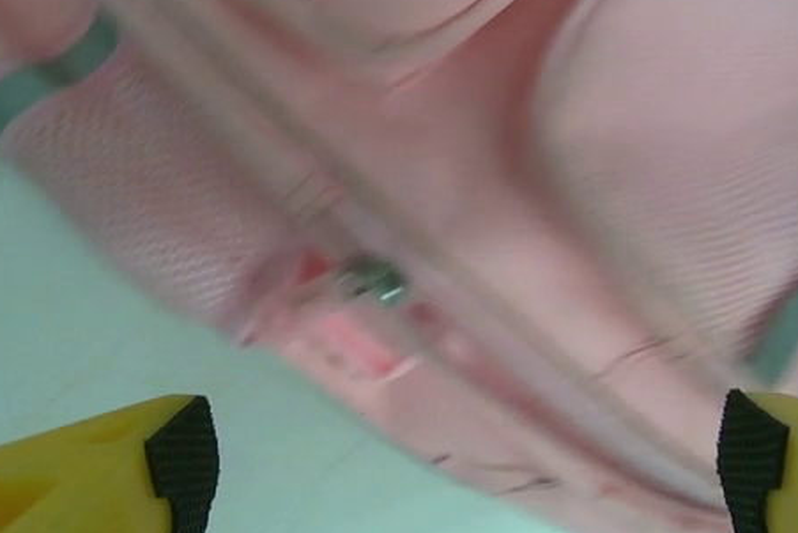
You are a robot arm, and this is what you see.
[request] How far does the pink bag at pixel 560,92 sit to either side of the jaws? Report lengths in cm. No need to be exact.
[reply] Right by 2 cm.
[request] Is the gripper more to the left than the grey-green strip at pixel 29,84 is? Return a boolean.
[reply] False
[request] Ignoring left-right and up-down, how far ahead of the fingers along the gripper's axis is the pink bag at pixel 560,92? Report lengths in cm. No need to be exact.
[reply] 9 cm.
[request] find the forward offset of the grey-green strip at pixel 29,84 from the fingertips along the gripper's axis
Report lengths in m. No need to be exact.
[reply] 0.09 m.
